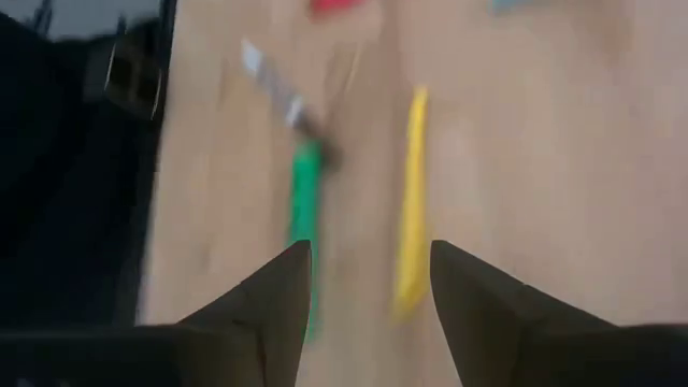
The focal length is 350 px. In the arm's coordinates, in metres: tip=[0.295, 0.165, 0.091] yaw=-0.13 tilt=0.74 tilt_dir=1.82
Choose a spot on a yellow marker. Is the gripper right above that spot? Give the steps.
Yellow marker: at (412, 263)
Spot straight below the gripper: (414, 279)
Gap right in the picture ≈ -0.001 m
Gap up in the picture ≈ 0.009 m
Picture right, in the arm's axes = (cos(yaw), sin(yaw)) = (cos(-0.13), sin(-0.13)) = (0.992, -0.130)
Picture up, in the arm's axes = (-sin(yaw), cos(yaw)) = (0.130, 0.992)
Move = gap right × picture right + gap up × picture up = -0.001 × (0.992, -0.130) + 0.009 × (0.130, 0.992) = (0.000, 0.009) m
New position = tip + move = (0.295, 0.165) + (0.000, 0.009) = (0.295, 0.174) m
Length of the move = √(0.000² + 0.009²) = 0.009 m
Lined up (within 0.02 m)? 0.009 < 0.02, so yes
